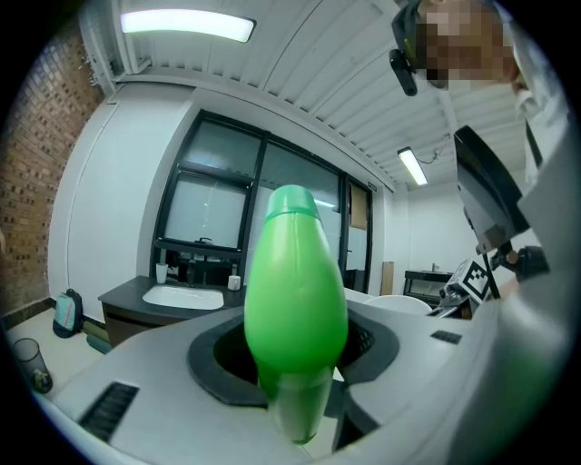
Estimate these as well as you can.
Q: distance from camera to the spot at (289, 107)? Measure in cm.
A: 139.8
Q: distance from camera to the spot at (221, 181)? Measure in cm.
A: 138.4
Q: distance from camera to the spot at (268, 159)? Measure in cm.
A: 172.9
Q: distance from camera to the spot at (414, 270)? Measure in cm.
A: 230.2
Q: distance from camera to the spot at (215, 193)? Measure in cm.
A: 135.9
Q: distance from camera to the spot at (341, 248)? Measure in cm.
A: 226.1
